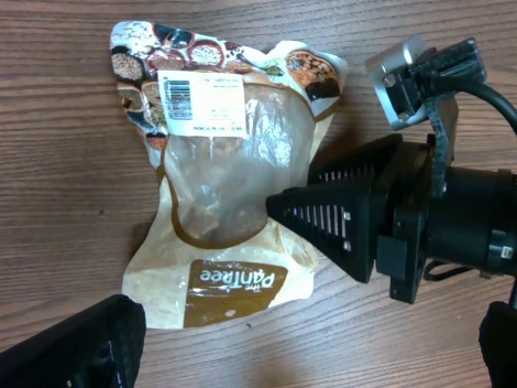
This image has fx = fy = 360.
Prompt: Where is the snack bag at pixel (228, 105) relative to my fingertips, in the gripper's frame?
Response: 1.9 inches left, 0.9 inches up and 5.8 inches forward

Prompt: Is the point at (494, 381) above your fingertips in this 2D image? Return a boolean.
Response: false

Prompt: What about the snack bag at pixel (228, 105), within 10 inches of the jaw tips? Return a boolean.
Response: true

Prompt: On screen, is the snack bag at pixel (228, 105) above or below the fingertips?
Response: above

